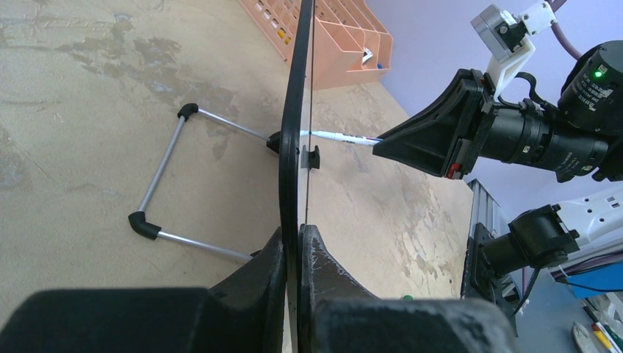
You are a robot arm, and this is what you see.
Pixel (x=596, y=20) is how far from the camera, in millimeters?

roughly 596 mm

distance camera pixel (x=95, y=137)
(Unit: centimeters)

roughly 25.5 cm

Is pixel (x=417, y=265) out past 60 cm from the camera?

nope

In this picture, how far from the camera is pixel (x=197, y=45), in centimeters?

roughly 40.7 cm

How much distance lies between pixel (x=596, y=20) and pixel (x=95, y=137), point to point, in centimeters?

roughly 83.5 cm

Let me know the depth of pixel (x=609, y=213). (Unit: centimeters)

roughly 45.2 cm

